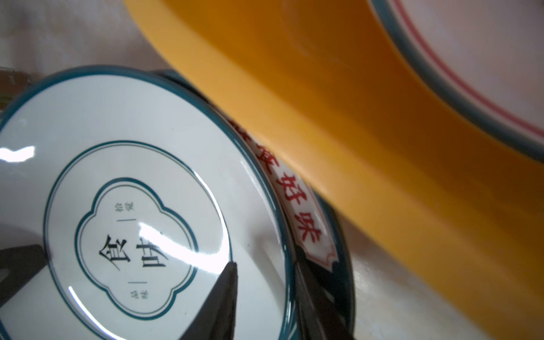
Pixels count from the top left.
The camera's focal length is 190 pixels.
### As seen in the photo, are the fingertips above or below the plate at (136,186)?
below

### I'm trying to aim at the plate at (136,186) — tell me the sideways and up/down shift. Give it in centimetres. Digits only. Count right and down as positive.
[-7.7, -2.3]

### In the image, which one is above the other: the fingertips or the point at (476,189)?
the point at (476,189)

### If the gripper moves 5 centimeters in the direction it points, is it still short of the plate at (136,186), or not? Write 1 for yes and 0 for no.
0

